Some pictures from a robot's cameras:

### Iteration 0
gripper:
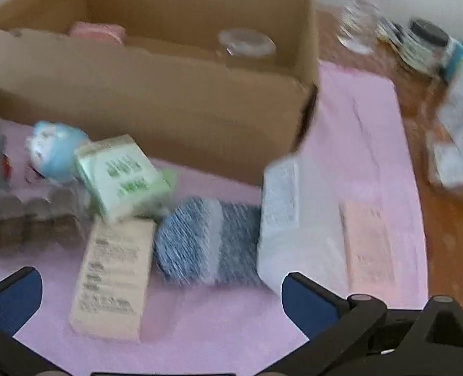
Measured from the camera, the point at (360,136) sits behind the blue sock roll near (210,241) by 16cm.
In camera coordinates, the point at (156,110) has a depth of 26cm.
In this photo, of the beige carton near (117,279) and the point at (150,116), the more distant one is the point at (150,116).
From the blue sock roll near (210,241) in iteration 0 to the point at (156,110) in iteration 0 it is 11cm.

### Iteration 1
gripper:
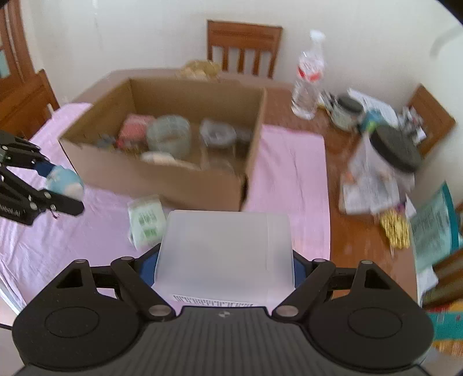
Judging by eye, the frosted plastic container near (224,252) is 11cm from the camera.

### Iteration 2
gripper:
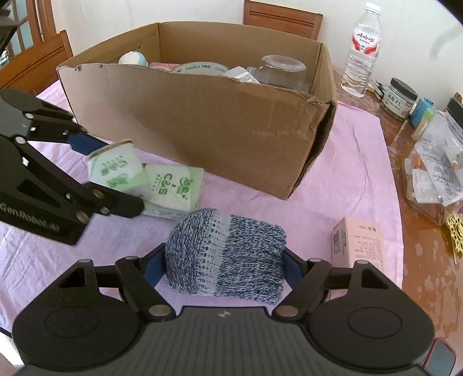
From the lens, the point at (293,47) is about 24cm away.
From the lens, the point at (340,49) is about 76cm away.
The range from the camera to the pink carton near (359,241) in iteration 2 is 14cm.
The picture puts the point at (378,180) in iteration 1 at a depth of 28cm.
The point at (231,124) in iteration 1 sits 41cm from the camera.
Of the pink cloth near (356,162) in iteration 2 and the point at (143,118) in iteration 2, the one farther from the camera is the pink cloth near (356,162) in iteration 2.
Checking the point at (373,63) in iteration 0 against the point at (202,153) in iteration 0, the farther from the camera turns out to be the point at (373,63) in iteration 0.
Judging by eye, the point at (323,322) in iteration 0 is 10cm from the camera.
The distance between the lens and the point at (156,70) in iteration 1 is 64cm.
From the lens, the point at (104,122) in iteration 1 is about 34cm away.
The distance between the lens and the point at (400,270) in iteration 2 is 15cm.
